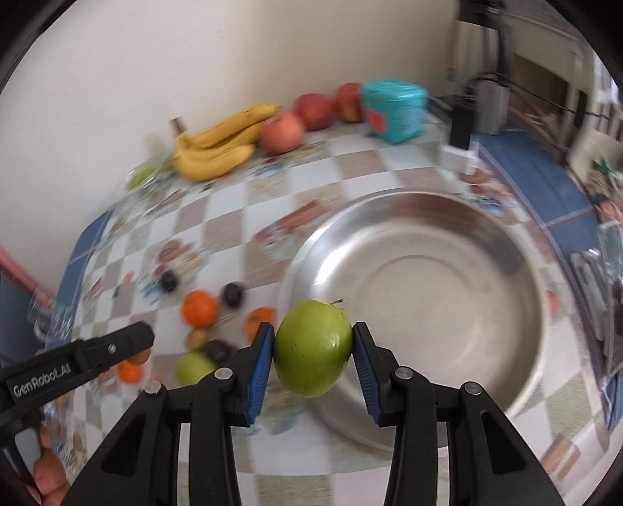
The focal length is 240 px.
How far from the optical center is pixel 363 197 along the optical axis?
221mm

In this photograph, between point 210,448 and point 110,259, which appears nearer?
point 210,448

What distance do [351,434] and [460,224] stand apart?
20.8 cm

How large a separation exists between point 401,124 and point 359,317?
0.895 feet

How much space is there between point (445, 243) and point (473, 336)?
0.094 m

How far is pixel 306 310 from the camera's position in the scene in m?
0.108

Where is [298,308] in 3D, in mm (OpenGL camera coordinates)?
(-6, -19, -112)

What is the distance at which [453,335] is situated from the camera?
16.7 cm

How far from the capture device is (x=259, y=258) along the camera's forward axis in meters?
0.256

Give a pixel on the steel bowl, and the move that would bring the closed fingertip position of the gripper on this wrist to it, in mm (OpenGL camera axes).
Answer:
[487,311], offset (154, -2, -37)

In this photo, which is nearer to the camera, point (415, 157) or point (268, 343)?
point (268, 343)

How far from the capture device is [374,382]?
0.074 metres

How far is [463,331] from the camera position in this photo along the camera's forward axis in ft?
0.543

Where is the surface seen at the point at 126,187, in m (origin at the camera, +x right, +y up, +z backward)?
(-0.455, 0.200, -0.439)

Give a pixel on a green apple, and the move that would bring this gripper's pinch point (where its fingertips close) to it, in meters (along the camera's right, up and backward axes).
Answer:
(314, 346), offset (0.000, 0.003, 0.033)

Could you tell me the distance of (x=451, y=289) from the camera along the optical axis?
18.7cm

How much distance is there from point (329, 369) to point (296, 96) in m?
0.487

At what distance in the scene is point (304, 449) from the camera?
0.149 metres

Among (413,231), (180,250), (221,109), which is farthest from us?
(221,109)
